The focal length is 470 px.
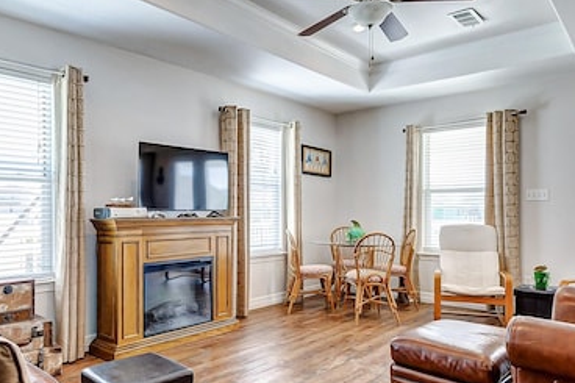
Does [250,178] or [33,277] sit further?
[250,178]

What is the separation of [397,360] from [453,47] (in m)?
3.71

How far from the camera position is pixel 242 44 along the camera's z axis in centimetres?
404

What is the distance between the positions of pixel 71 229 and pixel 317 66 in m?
2.85

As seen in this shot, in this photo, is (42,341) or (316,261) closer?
(42,341)

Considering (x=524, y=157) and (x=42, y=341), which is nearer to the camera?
(x=42, y=341)

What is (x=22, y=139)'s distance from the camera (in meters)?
3.45

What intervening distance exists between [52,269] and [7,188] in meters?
0.69

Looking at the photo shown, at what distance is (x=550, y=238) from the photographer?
5.03m

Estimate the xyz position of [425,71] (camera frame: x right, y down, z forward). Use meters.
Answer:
(1.48, -1.27, 5.27)

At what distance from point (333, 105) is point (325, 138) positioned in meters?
0.51

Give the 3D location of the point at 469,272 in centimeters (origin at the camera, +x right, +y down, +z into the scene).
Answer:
(181, 83, 467)

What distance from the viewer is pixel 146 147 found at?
401 centimetres

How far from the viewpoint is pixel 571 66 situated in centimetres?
484

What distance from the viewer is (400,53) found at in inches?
208

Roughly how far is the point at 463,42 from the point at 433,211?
1964 mm

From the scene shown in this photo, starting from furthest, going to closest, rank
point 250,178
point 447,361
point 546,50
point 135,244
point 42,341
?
point 250,178 → point 546,50 → point 135,244 → point 42,341 → point 447,361

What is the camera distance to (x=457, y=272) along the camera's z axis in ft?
15.5

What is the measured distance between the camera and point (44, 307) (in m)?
3.42

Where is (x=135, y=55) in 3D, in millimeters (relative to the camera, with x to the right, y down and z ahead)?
(-1355, -1183, 4220)

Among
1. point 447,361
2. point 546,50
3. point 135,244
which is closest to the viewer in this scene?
point 447,361

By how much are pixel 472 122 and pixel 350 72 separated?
1556mm

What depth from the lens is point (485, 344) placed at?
2.32m
